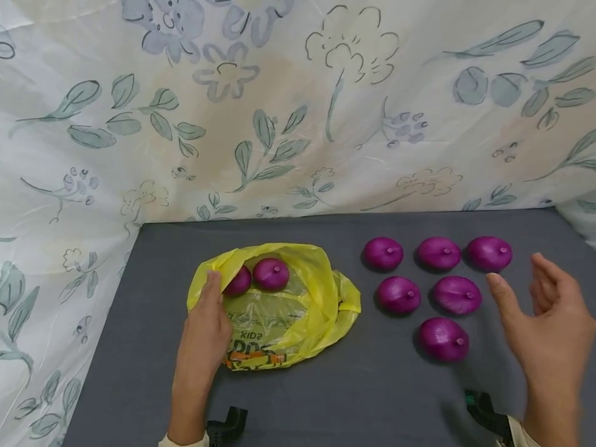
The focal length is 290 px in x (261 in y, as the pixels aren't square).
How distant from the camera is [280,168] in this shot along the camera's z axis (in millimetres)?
559

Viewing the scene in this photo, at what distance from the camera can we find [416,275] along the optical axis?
64.9 centimetres

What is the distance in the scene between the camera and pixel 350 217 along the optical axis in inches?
29.00

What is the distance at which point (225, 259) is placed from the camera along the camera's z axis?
0.551 meters

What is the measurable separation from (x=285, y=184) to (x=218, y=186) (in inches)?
5.78

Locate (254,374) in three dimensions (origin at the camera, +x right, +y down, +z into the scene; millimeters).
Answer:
(-77, 294, 505)

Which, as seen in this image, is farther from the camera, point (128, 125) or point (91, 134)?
point (128, 125)

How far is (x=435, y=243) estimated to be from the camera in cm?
62.9

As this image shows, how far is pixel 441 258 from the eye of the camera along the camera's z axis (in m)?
0.620

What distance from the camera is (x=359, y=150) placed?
1.836 ft

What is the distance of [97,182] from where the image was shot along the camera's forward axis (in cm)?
46.0

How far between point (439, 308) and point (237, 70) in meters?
0.556

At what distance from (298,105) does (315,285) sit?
0.368 metres

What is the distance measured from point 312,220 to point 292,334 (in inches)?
12.25

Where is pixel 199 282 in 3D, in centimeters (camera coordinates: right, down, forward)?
(-18.8, 12.6, 54.0)

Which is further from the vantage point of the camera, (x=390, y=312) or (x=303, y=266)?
(x=303, y=266)

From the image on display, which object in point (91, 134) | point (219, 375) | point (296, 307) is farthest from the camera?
point (296, 307)

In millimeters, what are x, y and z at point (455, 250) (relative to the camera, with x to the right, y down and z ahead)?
(306, 59, 620)

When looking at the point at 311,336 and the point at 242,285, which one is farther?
the point at 242,285

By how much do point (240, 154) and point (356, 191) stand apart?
0.268m

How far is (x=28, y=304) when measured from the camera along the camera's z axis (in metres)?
0.358

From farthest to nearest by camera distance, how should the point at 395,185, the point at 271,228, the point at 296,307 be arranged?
the point at 271,228
the point at 395,185
the point at 296,307

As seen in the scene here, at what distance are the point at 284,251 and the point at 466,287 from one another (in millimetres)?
338
